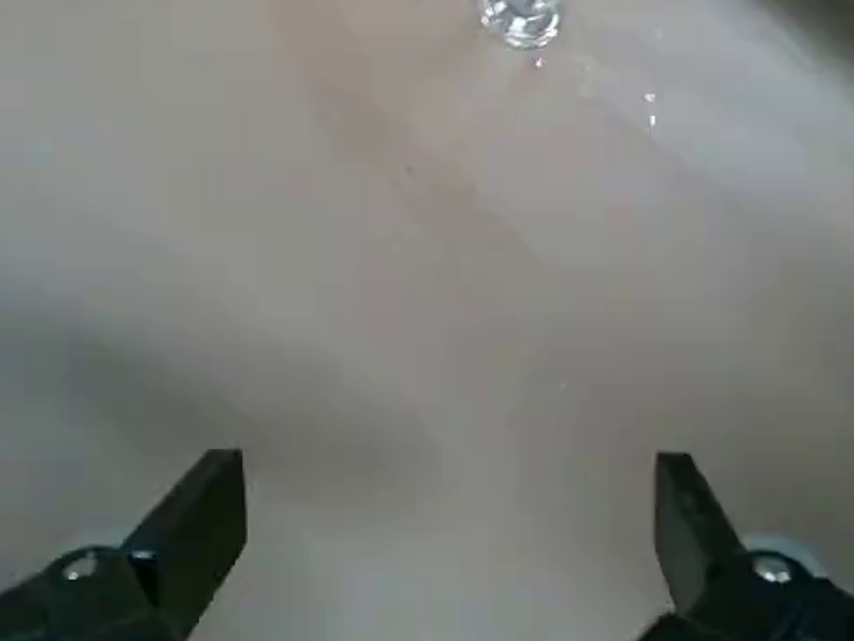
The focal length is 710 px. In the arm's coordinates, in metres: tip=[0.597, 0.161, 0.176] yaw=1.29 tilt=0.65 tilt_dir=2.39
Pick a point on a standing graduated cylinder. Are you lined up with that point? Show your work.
Standing graduated cylinder: pixel (520, 8)
Spot straight below the gripper: (347, 514)
Offset right in the picture ~ 0.082 m
Offset up in the picture ~ 0.313 m
Picture right, in the arm's axes = (cos(yaw), sin(yaw)) = (cos(1.29), sin(1.29)) = (0.277, 0.961)
Picture up, in the arm's axes = (-sin(yaw), cos(yaw)) = (-0.961, 0.277)
Move = offset right * picture right + offset up * picture up = 0.082 * (0.277, 0.961) + 0.313 * (-0.961, 0.277) = (-0.278, 0.166) m
Target = tip + move = (0.597, 0.161) + (-0.278, 0.166) = (0.319, 0.327) m
Distance to move = sqrt((-0.278)**2 + 0.166**2) = 0.324 m
Lined up (within 0.02 m)? 0.324 >= 0.02, so no
